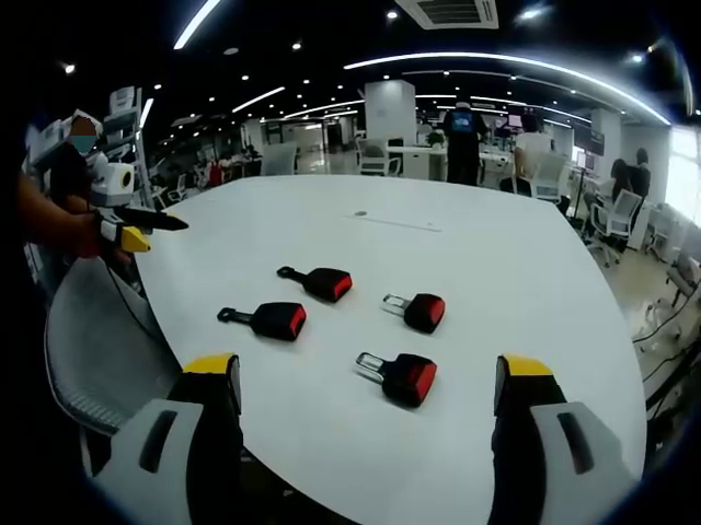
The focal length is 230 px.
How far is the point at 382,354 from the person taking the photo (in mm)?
262

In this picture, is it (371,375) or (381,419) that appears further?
(371,375)

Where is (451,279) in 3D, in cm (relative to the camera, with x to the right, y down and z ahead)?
(16.6, 3.9, 37.9)

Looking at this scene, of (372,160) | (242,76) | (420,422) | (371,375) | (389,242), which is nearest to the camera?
(420,422)

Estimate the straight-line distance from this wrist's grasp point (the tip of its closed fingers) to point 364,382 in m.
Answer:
0.130

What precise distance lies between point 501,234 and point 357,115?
619.7 cm

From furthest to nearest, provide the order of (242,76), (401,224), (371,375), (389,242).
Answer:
(242,76) → (401,224) → (389,242) → (371,375)

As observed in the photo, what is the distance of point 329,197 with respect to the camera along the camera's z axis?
2.983 ft

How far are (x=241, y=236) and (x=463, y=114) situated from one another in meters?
3.038

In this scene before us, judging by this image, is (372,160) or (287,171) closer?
(287,171)

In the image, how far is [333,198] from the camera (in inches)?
35.08

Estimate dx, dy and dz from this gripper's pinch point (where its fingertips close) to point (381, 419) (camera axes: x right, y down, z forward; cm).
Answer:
(2.1, 10.0, 6.2)

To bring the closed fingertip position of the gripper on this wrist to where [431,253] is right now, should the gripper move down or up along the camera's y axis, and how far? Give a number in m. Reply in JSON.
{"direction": "up", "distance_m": 0.070}

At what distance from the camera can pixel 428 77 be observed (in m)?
4.079

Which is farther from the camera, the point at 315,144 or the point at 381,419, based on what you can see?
the point at 315,144

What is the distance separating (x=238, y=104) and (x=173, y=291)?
668.6 cm

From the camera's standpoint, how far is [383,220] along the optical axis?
64.4 centimetres

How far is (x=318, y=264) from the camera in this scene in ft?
1.505

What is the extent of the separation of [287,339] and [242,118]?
706.7cm

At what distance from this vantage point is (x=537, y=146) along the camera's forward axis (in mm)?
1868

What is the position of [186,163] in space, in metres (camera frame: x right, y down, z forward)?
(-4.233, -2.336, 4.230)

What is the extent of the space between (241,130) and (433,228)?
672.9 cm

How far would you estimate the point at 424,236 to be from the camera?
0.533 m

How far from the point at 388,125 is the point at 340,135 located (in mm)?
1565

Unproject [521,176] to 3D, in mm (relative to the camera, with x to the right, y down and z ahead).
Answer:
(2029, -993, 2177)

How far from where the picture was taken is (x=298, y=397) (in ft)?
0.703

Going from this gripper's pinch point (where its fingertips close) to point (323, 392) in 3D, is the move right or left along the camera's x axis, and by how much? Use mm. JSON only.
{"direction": "left", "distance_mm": 40}
